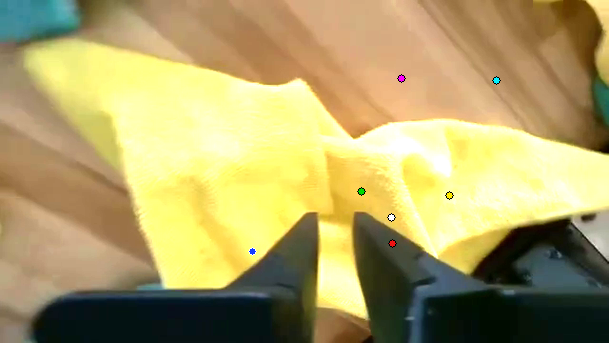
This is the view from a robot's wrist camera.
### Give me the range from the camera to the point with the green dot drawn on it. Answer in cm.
16

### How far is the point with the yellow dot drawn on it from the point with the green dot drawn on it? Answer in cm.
8

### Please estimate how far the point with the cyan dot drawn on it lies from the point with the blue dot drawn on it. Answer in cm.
17

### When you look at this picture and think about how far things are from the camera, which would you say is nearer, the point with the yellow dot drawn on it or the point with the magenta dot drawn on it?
point with the magenta dot drawn on it

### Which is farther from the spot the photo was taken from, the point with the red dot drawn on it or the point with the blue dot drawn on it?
point with the blue dot drawn on it

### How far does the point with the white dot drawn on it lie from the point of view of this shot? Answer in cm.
16

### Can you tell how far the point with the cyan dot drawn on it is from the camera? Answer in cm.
18

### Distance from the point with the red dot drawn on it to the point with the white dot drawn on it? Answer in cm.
8

